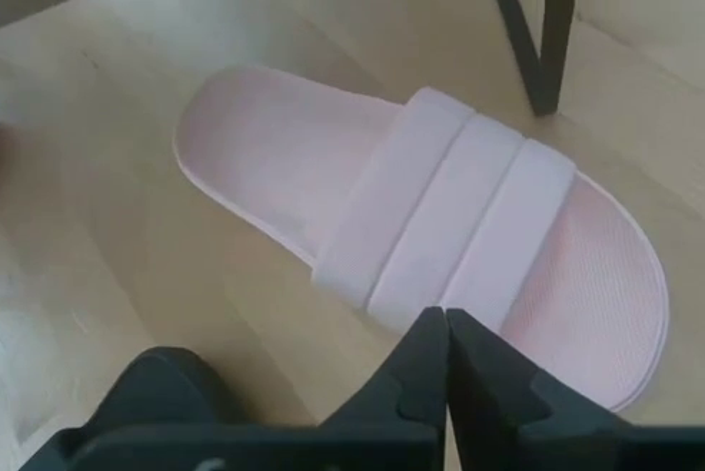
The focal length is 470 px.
In 3D, how far are the fingertips from the pale pink wide-strap slide? -> 6.6 centimeters
